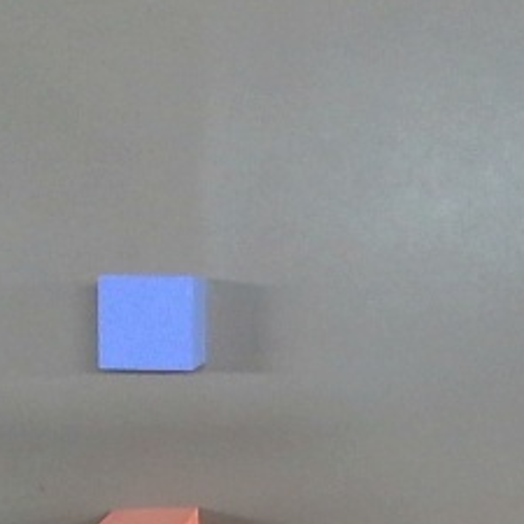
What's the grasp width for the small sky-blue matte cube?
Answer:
It measures about 6.7 centimetres.
